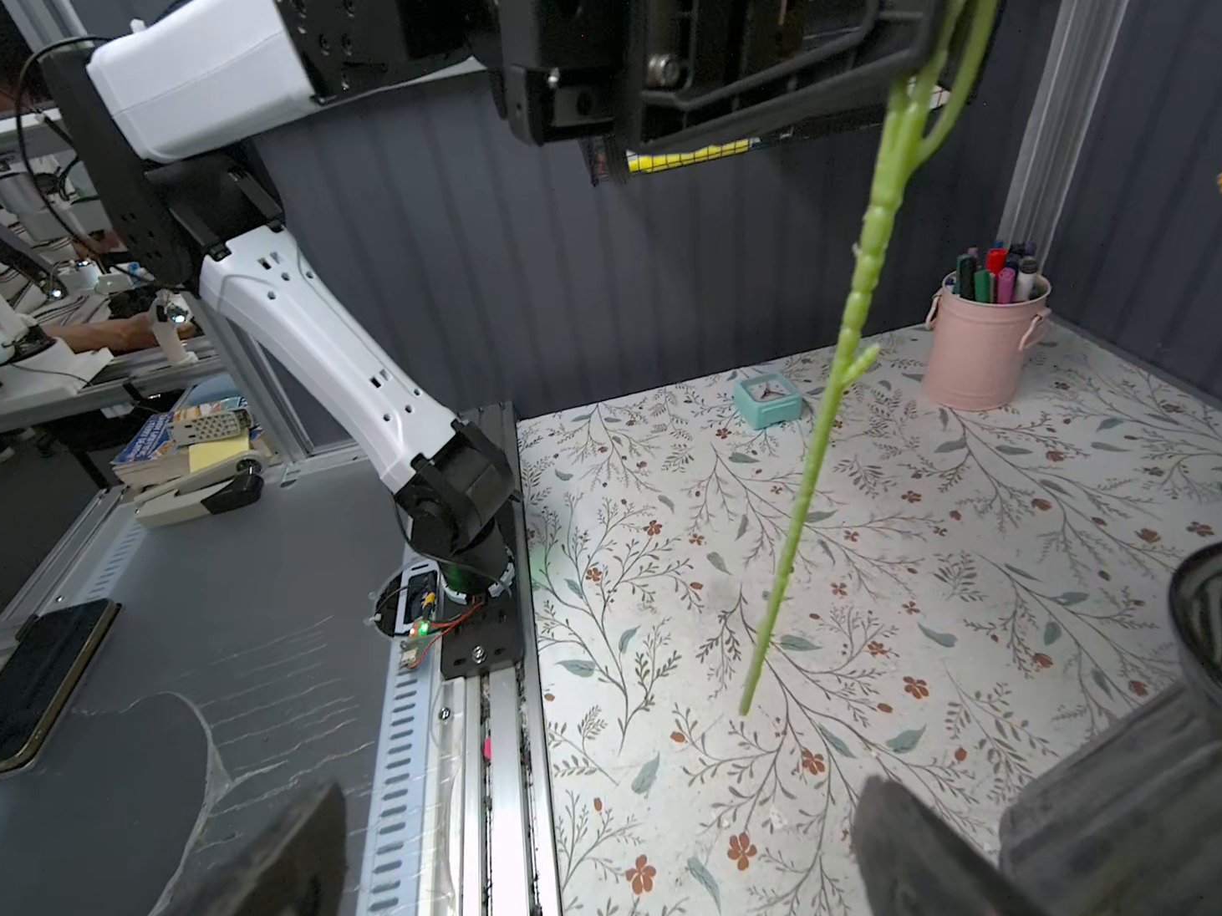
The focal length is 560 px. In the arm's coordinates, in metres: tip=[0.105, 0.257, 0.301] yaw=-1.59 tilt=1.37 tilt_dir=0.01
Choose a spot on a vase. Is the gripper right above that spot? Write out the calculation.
Vase: pixel (1195, 841)
Where the gripper would land: below the image
Offset right in the image: about 0.208 m
Offset up in the image: about 0.052 m
Image right, in the arm's axes = (cos(yaw), sin(yaw)) = (cos(-1.59), sin(-1.59)) = (-0.019, -1.000)
Image up, in the arm's axes = (-sin(yaw), cos(yaw)) = (1.000, -0.019)
Move = offset right * image right + offset up * image up = 0.208 * (-0.019, -1.000) + 0.052 * (1.000, -0.019) = (0.048, -0.209) m
New position = tip + move = (0.105, 0.257) + (0.048, -0.209) = (0.153, 0.048) m
Length of the move = sqrt(0.048^2 + (-0.209)^2) = 0.214 m
Lined up (within 0.02 m)? 0.214 >= 0.02, so no
